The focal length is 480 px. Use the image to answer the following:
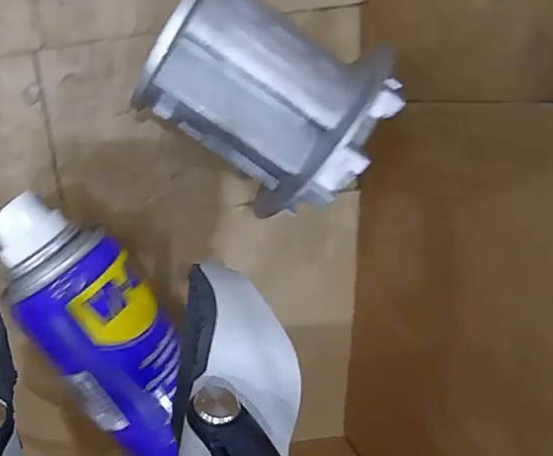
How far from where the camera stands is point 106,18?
0.159 m

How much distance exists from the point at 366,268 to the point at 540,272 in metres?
0.082

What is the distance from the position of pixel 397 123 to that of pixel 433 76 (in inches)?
0.83

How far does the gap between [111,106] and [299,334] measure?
0.119 metres

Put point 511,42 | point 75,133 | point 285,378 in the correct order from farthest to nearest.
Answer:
1. point 75,133
2. point 511,42
3. point 285,378

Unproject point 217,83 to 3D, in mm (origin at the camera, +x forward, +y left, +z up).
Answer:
(135, 17, 38)

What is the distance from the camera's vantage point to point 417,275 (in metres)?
0.169

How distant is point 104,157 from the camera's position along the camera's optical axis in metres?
0.168

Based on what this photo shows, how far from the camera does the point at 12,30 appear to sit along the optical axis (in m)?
0.149

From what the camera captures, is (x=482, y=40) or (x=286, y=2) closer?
(x=482, y=40)

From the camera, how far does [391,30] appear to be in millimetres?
168

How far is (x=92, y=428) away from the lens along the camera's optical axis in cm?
19.1

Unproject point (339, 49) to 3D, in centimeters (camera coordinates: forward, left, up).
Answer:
(18.6, -1.9, 6.0)

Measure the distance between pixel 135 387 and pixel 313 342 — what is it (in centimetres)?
9.4

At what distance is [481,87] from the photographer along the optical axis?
135mm

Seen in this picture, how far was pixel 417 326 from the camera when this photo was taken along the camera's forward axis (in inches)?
6.76
